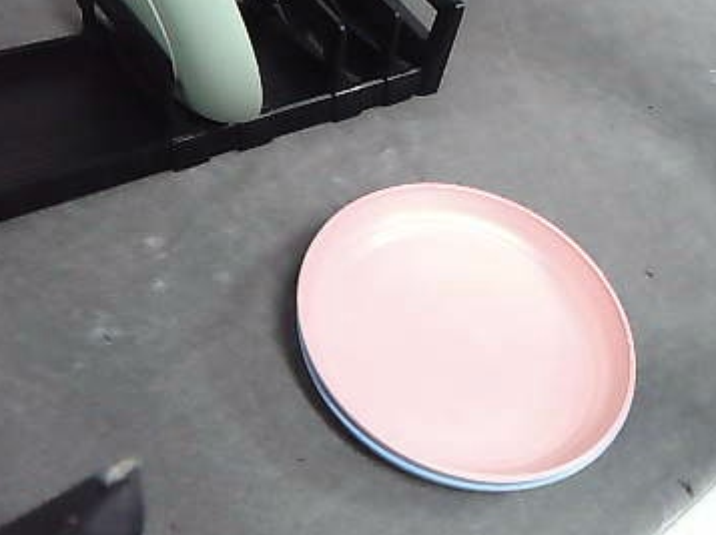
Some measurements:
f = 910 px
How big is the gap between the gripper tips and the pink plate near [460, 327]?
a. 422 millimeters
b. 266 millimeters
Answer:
a.
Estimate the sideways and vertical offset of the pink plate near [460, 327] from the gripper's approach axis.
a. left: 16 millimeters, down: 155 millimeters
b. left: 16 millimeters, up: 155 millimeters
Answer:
a.
